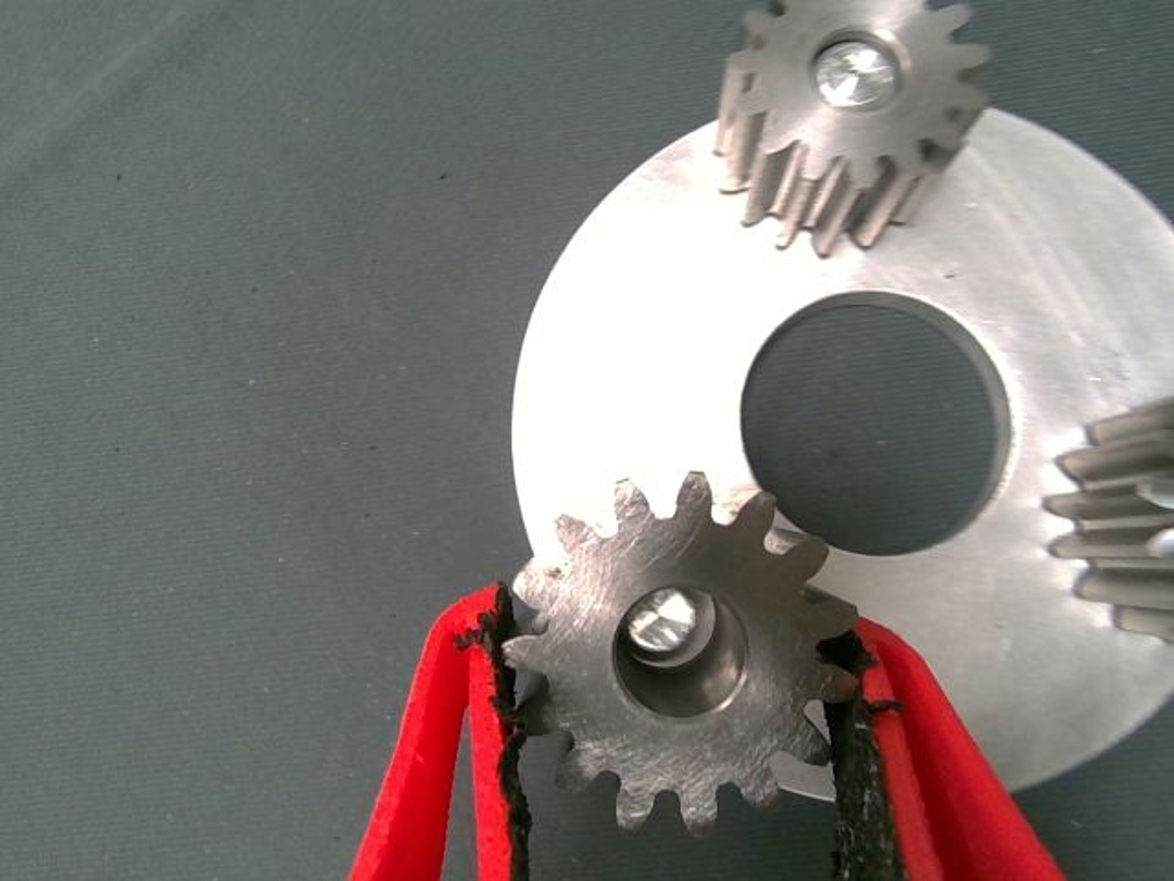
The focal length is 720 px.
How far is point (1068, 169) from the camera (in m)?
0.137
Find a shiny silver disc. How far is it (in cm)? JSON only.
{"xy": [1037, 256], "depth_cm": 13.5}
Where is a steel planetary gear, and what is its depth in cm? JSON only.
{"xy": [683, 624], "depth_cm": 8.6}
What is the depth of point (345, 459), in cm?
14.3
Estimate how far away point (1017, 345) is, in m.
0.133
